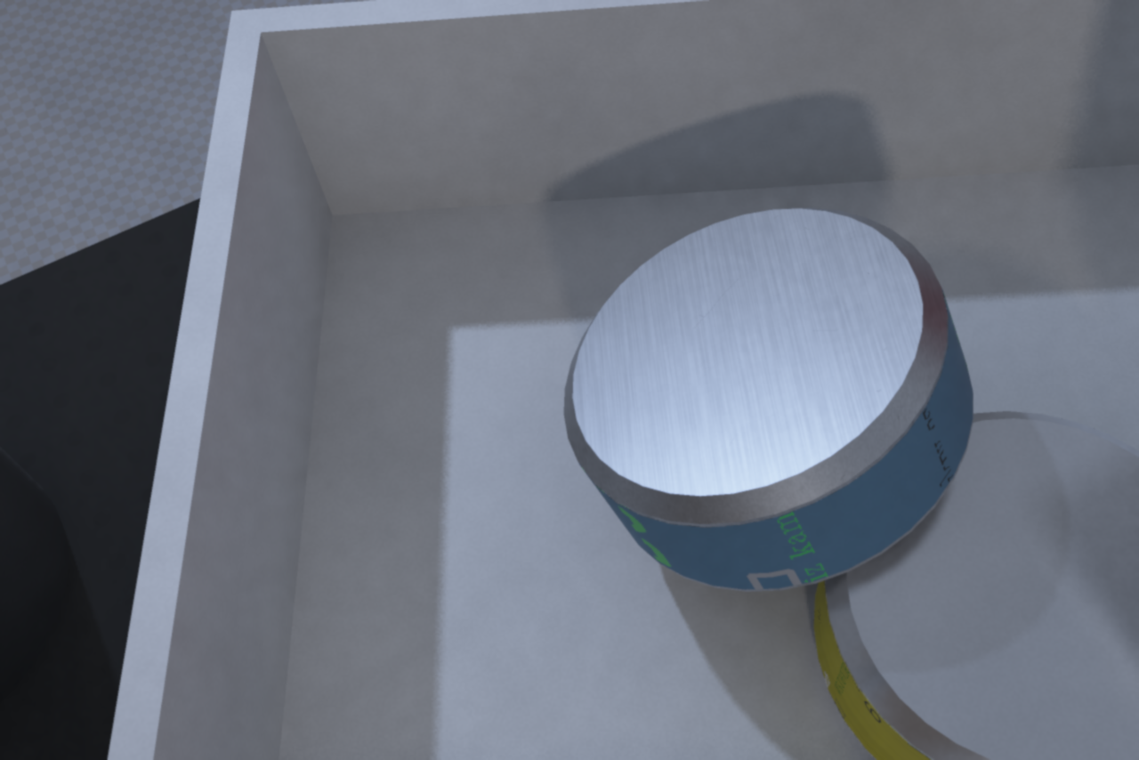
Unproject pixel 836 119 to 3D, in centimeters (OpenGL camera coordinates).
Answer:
(7.1, 6.9, -33.5)

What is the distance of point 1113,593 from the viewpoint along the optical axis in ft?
0.840

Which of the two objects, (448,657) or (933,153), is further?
(933,153)

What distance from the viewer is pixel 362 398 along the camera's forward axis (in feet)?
1.097

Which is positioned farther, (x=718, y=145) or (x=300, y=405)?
(x=718, y=145)

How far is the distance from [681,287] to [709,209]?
79 mm

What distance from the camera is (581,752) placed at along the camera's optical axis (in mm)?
283

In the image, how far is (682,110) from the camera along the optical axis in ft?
1.084

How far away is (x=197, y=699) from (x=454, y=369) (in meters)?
0.123

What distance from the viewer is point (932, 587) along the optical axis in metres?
0.260

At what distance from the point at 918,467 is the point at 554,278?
0.436 feet

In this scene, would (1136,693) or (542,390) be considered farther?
(542,390)

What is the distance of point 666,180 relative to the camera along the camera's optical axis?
0.355m

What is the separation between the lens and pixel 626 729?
0.935 ft

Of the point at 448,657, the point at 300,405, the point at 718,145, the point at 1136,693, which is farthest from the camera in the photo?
the point at 718,145

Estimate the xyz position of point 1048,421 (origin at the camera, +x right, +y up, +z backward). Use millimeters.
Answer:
(105, -9, -277)

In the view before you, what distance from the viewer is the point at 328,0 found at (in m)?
1.316

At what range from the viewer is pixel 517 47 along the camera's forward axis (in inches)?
12.20

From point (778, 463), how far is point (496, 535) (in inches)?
3.67

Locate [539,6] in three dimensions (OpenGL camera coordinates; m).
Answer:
(-0.007, 0.089, -0.301)

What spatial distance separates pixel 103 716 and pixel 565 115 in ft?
0.618

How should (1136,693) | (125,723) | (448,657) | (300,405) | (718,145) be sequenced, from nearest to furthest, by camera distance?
(125,723) < (1136,693) < (448,657) < (300,405) < (718,145)

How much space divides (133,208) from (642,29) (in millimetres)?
991
